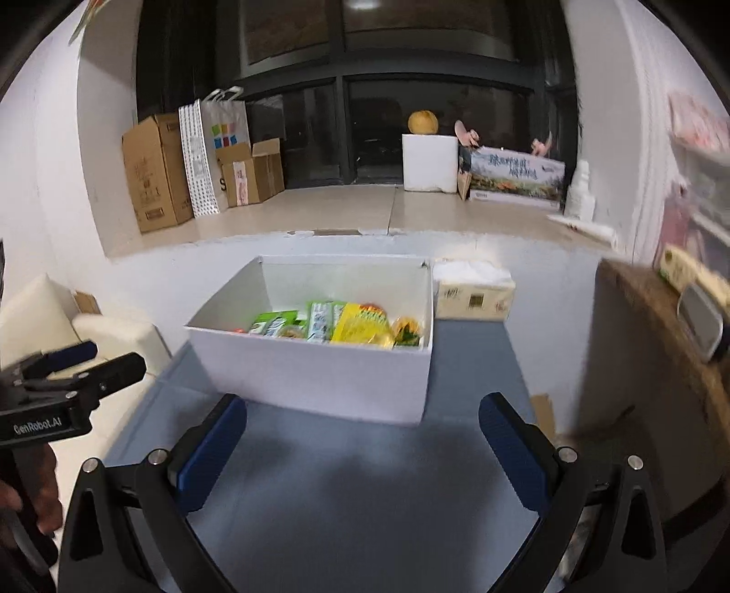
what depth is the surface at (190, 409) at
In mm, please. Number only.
331
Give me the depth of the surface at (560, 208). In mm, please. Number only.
642
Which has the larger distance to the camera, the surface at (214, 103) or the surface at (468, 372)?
surface at (214, 103)
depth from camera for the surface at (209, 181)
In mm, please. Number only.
718
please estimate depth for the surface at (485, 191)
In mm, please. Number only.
672
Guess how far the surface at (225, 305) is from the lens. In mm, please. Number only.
376
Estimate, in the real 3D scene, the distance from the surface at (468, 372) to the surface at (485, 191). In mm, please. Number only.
559
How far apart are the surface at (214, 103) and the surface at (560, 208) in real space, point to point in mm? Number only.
1139
